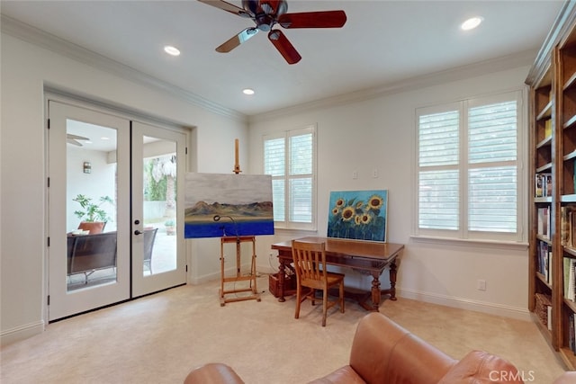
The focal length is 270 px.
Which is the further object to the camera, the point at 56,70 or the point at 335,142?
the point at 335,142

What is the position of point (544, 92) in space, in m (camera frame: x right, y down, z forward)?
(2.69, -1.04, 2.79)

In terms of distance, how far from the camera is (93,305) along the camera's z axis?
3.19 meters

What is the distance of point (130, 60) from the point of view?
3094 millimetres

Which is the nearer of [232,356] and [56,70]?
[232,356]

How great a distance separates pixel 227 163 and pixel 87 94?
7.12 ft

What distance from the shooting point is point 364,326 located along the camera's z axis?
1460mm

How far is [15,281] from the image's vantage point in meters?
2.49

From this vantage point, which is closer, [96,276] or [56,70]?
[56,70]

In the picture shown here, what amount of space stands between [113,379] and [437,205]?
3750mm

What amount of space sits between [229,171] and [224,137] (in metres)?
0.61

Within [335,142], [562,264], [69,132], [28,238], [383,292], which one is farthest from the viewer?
[335,142]

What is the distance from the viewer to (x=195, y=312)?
3.15m

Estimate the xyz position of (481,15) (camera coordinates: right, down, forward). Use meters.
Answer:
(1.69, -1.54, 2.33)

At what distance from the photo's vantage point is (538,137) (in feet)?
9.21

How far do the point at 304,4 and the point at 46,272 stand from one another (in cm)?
367

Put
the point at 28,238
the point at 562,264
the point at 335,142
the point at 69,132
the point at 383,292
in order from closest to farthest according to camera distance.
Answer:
the point at 562,264, the point at 28,238, the point at 69,132, the point at 383,292, the point at 335,142

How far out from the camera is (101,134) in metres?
3.32

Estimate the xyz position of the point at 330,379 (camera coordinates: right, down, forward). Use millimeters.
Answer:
(219, 963, 1365)

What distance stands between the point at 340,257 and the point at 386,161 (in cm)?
156

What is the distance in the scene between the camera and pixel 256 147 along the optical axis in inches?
201

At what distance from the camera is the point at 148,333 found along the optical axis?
2.66m

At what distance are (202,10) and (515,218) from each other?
381 cm
